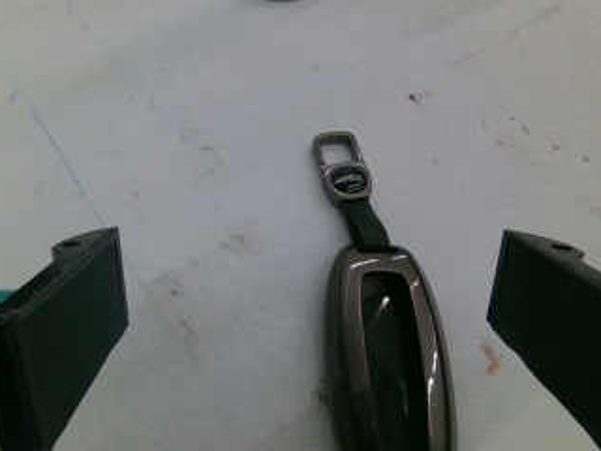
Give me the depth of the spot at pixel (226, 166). That's 19.7cm.
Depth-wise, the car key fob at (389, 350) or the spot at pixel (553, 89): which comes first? That would be the car key fob at (389, 350).
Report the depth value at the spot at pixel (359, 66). Roughly 24.2cm from the viewpoint.
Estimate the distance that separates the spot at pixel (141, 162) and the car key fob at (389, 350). The distance is about 14.1cm.
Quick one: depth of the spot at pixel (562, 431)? That's 14.5cm.
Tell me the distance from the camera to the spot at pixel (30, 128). Looks like 20.2cm.
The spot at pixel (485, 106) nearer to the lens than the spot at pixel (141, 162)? no
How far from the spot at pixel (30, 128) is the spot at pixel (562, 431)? It's about 26.6cm.
